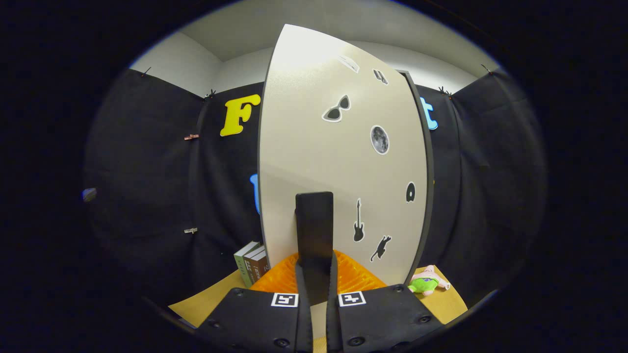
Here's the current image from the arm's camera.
Input: the depth at point <387, 93>? Report lengths in millimeters.
Output: ~250 millimetres
Input: What's the camera depth reading for point <424, 201>? Report lengths in millimeters.
Output: ~310 millimetres
Input: Distance to point <191, 202> exceeds distance to point <301, 127> by how much? Report lengths in millimeters.
Output: ~646 millimetres
Input: Depth reading at point <214, 172>? Report lengths in millimeters.
Output: ~861 millimetres
Input: Calculate the distance from point <214, 172> to point <254, 189>. Report lengths in millimeters.
Output: ~312 millimetres
